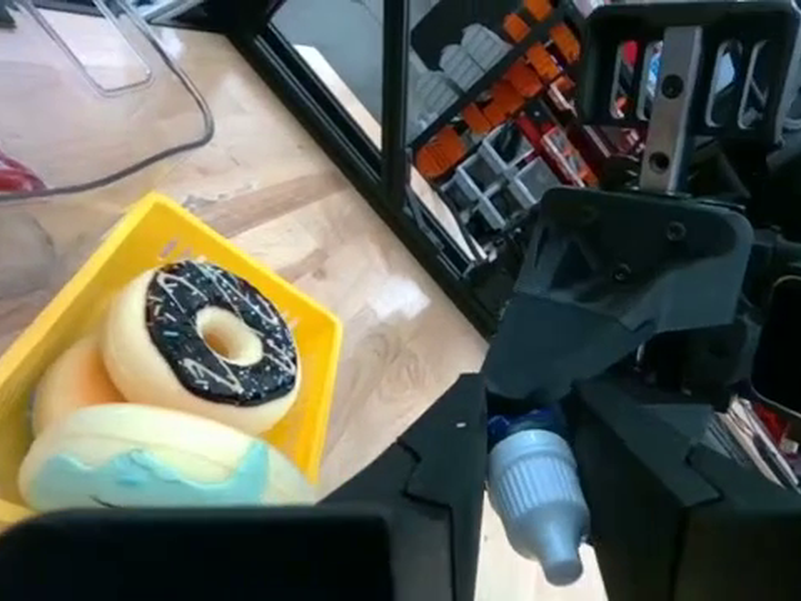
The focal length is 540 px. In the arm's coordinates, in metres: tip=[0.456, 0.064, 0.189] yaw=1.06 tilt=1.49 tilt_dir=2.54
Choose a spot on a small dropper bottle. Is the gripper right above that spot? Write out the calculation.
Small dropper bottle: at (533, 489)
Where the gripper would land: (525, 395)
Offset right in the picture ≈ 0.000 m
Offset up in the picture ≈ -0.023 m
Picture right, in the arm's axes = (cos(yaw), sin(yaw)) = (cos(1.06), sin(1.06)) = (0.489, 0.872)
Picture up, in the arm's axes = (-sin(yaw), cos(yaw)) = (-0.872, 0.489)
Move = offset right × picture right + offset up × picture up = 0.000 × (0.489, 0.872) + (-0.023) × (-0.872, 0.489) = (0.020, -0.011) m
Goal = tip + move = (0.456, 0.064) + (0.020, -0.011) = (0.476, 0.053) m
Length of the move = √(0.020² + (-0.011)²) = 0.023 m
Lined up (within 0.02 m)? 0.023 ≥ 0.02, so no
